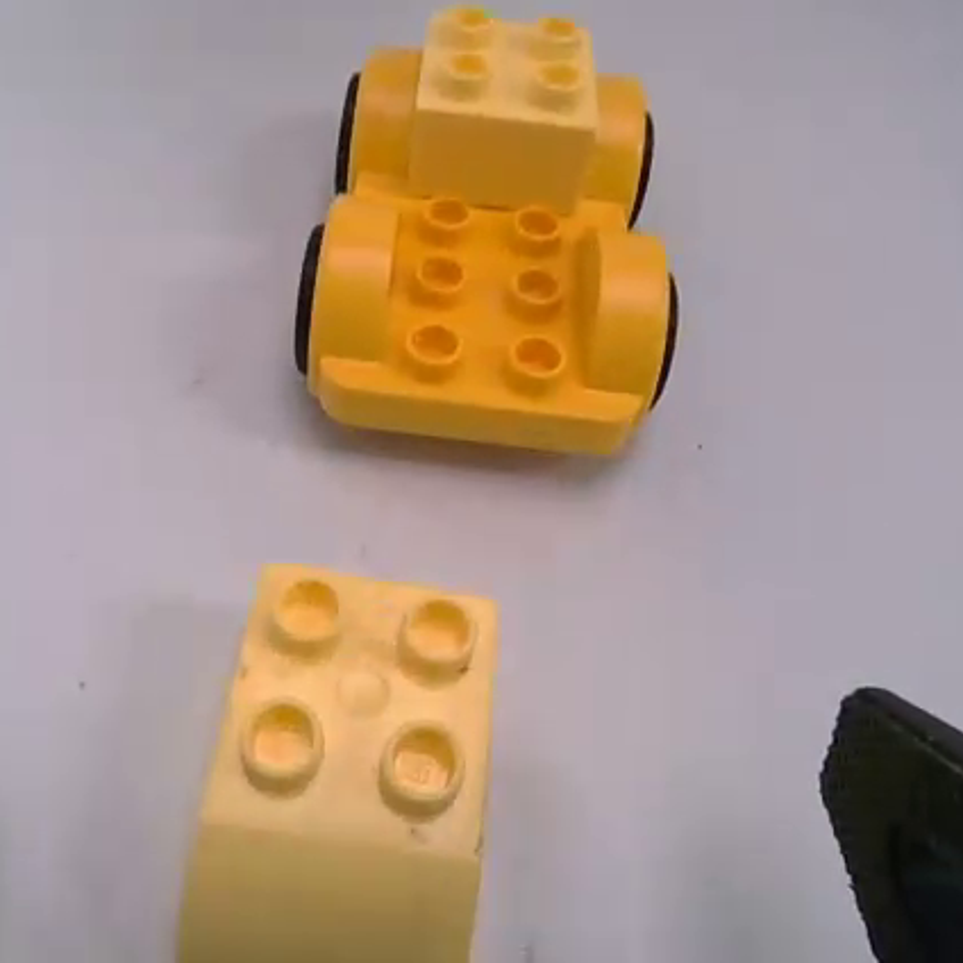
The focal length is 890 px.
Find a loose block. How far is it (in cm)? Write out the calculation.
Pixel: (341, 852)
Endpoints: (211, 760), (487, 788)
Size in the image = sqrt((487 - 211)**2 + (788 - 760)**2) = 277 px
True size ~ 3.1 cm
Distance from the camera = focal length * true size / size in the image = 890 * 3.1 / 277 = 10.0 cm
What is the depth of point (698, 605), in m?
0.140
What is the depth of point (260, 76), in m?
0.220
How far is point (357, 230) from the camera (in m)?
0.139
